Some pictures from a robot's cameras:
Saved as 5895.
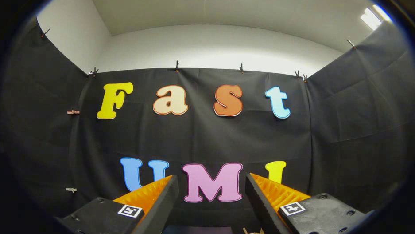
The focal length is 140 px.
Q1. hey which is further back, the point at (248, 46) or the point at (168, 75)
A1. the point at (248, 46)

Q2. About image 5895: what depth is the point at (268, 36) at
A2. 1.50m

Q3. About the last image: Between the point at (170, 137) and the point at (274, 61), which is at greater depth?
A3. the point at (274, 61)

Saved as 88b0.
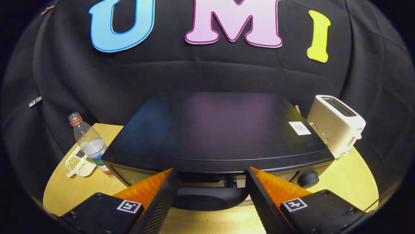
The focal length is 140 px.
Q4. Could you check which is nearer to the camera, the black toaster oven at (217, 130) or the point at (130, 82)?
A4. the black toaster oven at (217, 130)

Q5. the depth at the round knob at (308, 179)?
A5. 0.14m

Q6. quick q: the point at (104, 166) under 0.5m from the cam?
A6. yes

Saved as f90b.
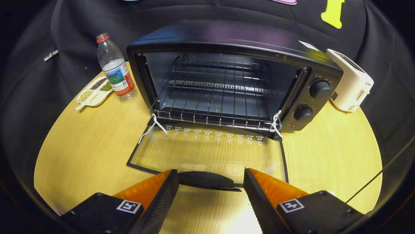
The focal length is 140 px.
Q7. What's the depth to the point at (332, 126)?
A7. 0.27m

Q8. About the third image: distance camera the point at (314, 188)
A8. 0.18m

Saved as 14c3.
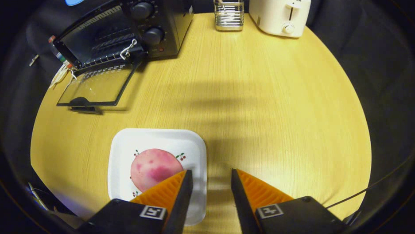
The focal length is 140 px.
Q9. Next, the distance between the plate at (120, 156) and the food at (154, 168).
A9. 0.07m

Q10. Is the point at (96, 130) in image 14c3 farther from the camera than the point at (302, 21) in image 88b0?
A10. no

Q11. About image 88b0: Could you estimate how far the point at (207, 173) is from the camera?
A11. 0.14m

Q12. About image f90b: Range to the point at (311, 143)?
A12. 0.25m

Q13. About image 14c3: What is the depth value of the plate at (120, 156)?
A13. 0.19m

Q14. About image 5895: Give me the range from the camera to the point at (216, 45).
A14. 1.39m

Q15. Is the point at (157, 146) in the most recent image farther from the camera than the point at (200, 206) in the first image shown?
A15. no

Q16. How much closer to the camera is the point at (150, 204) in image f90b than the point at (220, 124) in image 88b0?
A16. 0.13m

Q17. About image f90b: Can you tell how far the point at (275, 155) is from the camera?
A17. 0.24m

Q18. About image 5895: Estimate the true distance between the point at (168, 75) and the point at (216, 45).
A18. 0.84m

